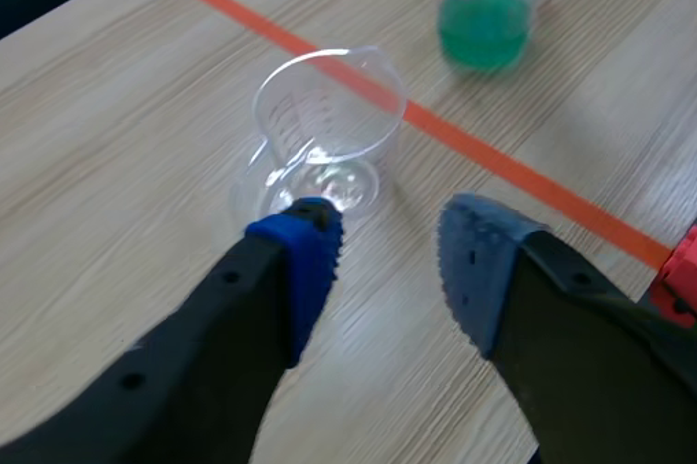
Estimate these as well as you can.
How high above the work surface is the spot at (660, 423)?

approx. 0.233 m

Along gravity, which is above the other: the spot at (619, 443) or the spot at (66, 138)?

the spot at (619, 443)

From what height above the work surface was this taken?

approx. 0.316 m

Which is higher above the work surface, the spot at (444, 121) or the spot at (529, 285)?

the spot at (529, 285)

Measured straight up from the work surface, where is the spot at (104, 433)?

approx. 0.249 m

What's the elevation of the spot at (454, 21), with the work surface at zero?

approx. 0.041 m

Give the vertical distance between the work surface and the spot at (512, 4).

approx. 0.058 m

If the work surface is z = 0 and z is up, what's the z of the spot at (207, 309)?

approx. 0.233 m

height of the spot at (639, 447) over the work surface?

approx. 0.226 m

